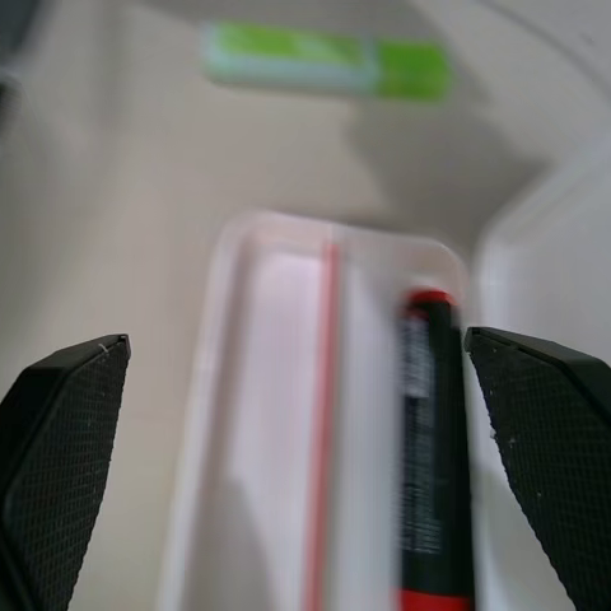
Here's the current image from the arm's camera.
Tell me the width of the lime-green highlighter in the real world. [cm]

2.6 cm

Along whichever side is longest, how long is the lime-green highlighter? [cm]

11.3 cm

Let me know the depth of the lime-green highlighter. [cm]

21.3 cm

